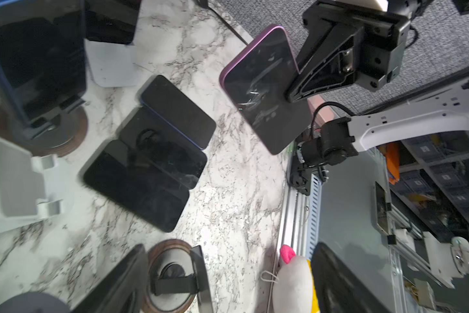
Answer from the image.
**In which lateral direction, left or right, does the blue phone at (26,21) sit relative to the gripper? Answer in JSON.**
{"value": "left"}

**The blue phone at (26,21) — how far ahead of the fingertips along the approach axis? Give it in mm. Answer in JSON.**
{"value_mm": 103}

